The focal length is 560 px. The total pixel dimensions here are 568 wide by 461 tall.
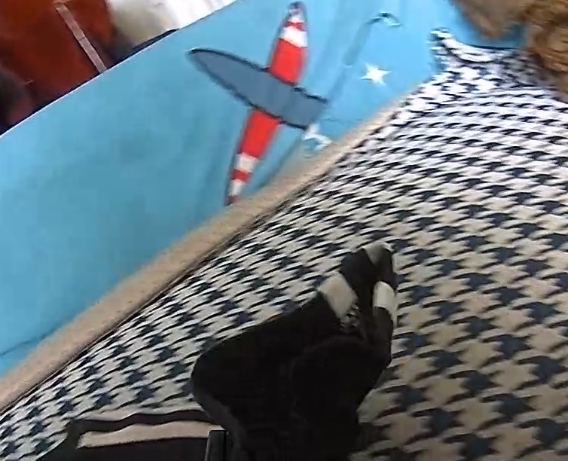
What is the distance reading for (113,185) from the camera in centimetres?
44.5

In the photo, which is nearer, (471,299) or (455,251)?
(471,299)

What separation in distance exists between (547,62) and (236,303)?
31.5 centimetres

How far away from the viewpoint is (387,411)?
0.773 feet

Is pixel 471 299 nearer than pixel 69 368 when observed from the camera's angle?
Yes

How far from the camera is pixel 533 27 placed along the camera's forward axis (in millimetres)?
406

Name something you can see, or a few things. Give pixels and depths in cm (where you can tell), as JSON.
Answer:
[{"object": "dark wooden chair", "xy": [19, 40], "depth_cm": 100.8}, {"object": "sleeve", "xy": [304, 364]}]

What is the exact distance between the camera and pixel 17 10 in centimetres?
96.6

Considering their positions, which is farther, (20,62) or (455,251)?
(20,62)

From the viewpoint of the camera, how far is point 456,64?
0.563 meters

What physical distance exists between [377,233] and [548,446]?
0.194 m

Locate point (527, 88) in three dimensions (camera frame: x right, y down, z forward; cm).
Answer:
(22.4, -13.6, 47.3)

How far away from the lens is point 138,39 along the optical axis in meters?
1.405

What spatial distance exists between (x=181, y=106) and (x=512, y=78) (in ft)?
1.046

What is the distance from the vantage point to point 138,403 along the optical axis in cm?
30.8

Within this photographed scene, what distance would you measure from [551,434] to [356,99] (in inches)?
15.68

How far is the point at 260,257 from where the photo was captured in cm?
40.0

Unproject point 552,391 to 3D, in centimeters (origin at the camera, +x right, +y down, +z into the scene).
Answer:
(11.2, 6.2, 20.5)
